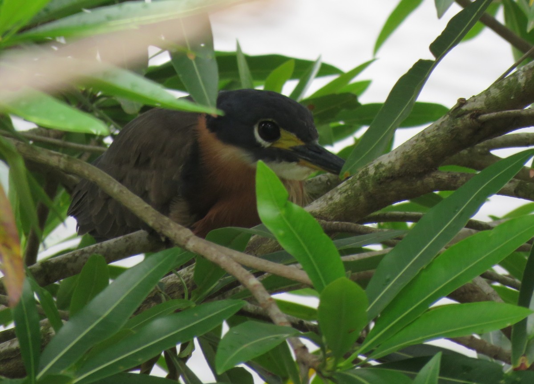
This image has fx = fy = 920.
Prompt: How wide is the overhanging leaf at pixel (104, 312), for grasping purposes (cm)?
Response: Roughly 3.1 cm

Prompt: Checking: how far is the overhanging leaf at pixel (104, 312) from my camera right now (cm)?
Response: Roughly 72.3 cm

Prompt: Estimate the physical length of the overhanging leaf at pixel (104, 312) from the picture. [cm]
Response: Roughly 14.6 cm

Prompt: In the real world, how wide is the thin twig at pixel (179, 236) (cm)?
Response: Roughly 1.5 cm

Prompt: How far does the camera sit from the thin twig at pixel (179, 236) (cm)?
Response: Roughly 72.8 cm

